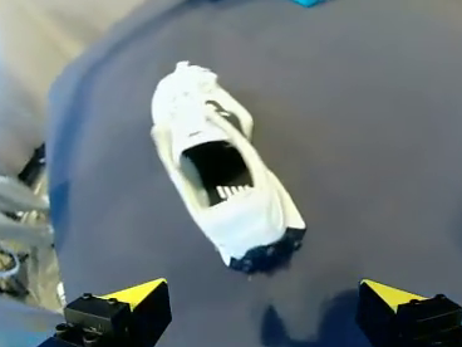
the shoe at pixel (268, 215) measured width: 3.0 inches
